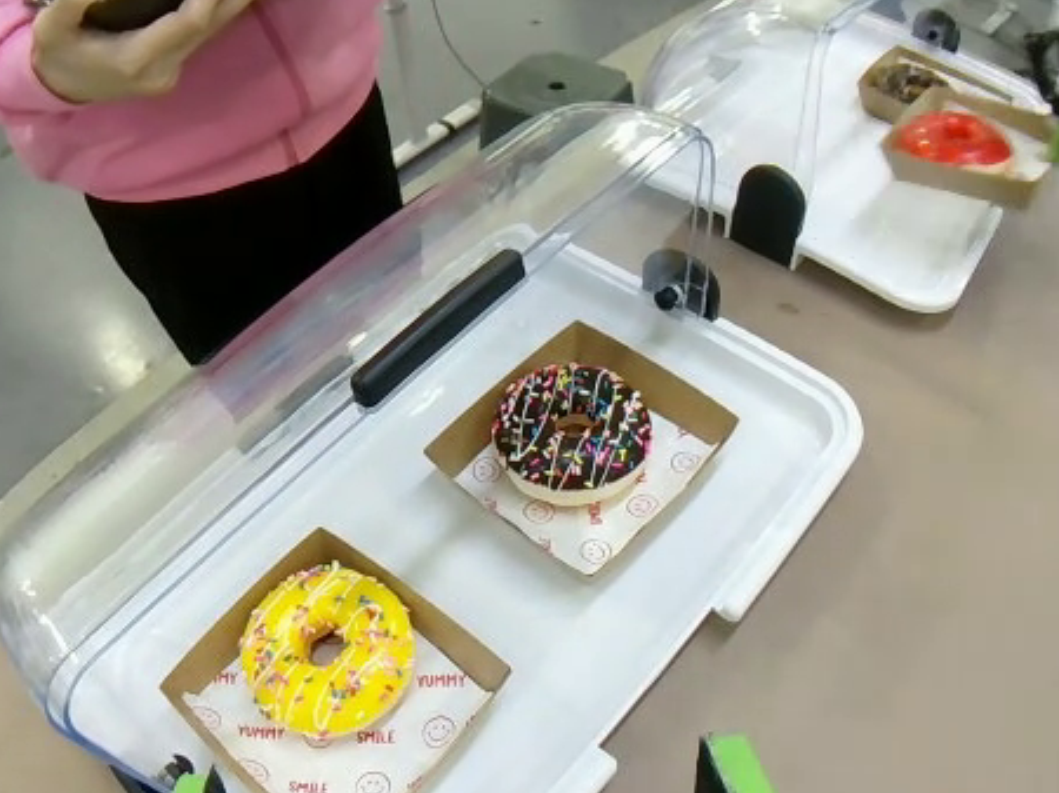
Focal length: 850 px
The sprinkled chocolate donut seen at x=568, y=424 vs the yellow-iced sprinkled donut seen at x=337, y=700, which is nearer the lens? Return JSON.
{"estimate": "yellow-iced sprinkled donut"}
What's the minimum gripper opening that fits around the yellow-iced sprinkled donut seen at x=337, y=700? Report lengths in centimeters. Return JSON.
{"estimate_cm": 9.1}
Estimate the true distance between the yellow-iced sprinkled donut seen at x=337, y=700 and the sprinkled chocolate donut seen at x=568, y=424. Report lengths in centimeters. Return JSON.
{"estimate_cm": 20.3}
